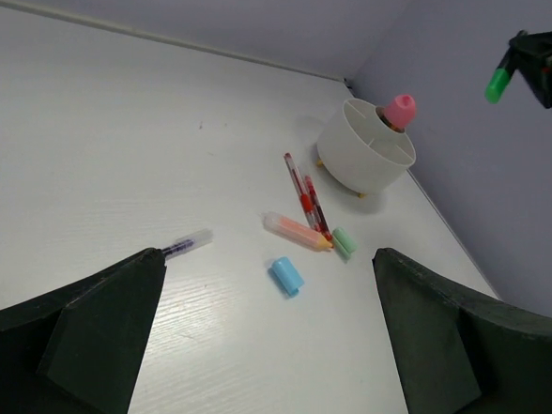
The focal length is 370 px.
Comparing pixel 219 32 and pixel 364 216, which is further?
pixel 219 32

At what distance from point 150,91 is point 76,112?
0.117 m

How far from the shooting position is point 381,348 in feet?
1.443

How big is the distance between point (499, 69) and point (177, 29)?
1.657 feet

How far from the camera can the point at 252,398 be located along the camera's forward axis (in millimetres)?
327

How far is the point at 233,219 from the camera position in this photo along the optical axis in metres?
0.448

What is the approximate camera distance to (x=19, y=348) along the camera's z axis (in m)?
0.069

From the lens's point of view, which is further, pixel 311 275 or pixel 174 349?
pixel 311 275

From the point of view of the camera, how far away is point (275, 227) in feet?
1.535

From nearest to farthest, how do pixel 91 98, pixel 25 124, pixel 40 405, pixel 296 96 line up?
pixel 40 405 → pixel 25 124 → pixel 91 98 → pixel 296 96

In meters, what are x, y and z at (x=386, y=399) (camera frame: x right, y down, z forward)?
(0.122, 0.214, 0.398)

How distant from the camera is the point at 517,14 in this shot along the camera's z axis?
26.08 inches

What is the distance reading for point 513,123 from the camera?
67.6 cm

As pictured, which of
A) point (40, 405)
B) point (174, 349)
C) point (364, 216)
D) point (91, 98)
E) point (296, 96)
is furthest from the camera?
point (296, 96)

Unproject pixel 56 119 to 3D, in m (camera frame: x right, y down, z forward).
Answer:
(-0.241, -0.096, 0.407)

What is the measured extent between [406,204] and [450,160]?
0.566 ft

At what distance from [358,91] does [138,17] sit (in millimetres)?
557

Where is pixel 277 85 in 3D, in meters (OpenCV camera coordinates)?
(0.003, -0.235, 0.719)

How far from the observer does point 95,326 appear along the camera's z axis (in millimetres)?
95

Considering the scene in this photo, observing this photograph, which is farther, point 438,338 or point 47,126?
point 47,126

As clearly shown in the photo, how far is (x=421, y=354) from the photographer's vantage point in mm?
98

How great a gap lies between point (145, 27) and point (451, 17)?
1.982ft

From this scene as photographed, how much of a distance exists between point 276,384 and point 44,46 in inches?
19.20
